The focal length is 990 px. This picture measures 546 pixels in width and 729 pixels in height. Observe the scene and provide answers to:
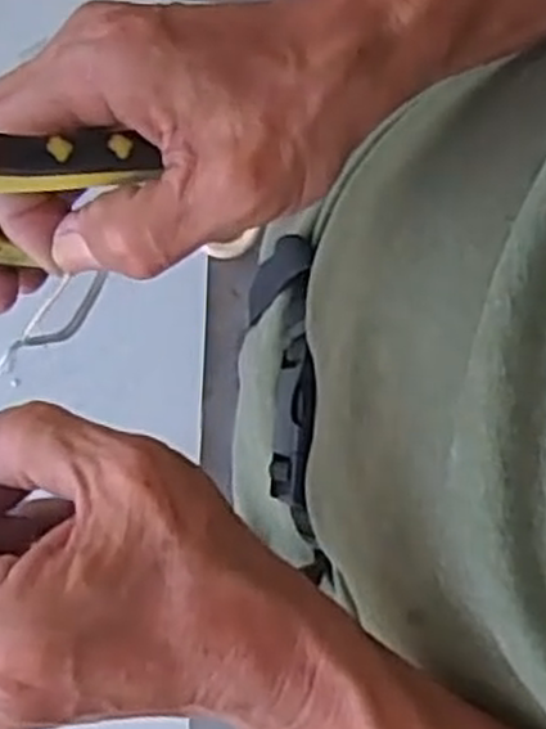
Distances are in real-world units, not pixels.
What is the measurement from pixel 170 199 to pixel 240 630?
0.378 feet

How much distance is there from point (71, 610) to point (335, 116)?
14.5 centimetres

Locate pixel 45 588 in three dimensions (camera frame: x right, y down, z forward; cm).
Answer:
(-5.9, 5.6, 25.9)

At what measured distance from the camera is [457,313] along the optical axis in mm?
309

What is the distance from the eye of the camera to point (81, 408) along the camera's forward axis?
53.0 centimetres

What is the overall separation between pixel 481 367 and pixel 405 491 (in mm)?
55

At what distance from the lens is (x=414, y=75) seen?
283 mm

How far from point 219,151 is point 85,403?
0.974 feet

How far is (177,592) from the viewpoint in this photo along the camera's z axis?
27.0cm

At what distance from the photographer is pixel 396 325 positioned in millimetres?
325

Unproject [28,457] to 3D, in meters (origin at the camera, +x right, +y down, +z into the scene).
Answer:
(-0.068, 0.025, 0.275)

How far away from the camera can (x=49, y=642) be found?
0.835 ft

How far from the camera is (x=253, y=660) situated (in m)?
0.280

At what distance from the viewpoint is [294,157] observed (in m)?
0.258

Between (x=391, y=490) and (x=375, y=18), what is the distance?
0.477 ft

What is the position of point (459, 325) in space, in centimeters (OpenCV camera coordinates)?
(5.4, -1.3, 30.9)

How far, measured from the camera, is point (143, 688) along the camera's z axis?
27.3 centimetres

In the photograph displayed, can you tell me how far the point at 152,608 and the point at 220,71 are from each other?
140 millimetres
